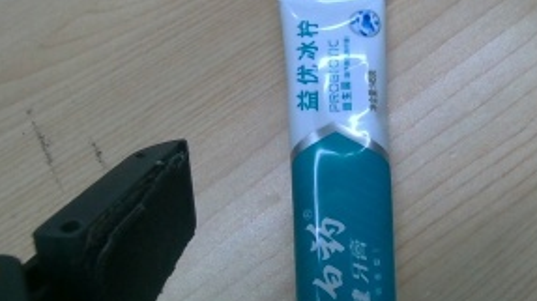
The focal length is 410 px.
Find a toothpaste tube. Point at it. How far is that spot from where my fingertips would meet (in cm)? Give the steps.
Where the fingertips would meet: pixel (364, 159), depth ~ 11.4 cm
Toothpaste tube: pixel (330, 12), depth ~ 16.0 cm
Forward = object depth - fingertip depth = 16.0 - 11.4 = 4.6 cm
Right of the fingertips ~ -0.9 cm
Down from the fingertips ~ -5.5 cm
Distance = sqrt(forward**2 + right**2 + down**2) = sqrt(4.6**2 + (-0.9)**2 + (-5.5)**2) = 7.2 cm
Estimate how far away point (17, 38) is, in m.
0.193
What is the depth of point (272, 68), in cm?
17.2
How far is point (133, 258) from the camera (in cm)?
7.1
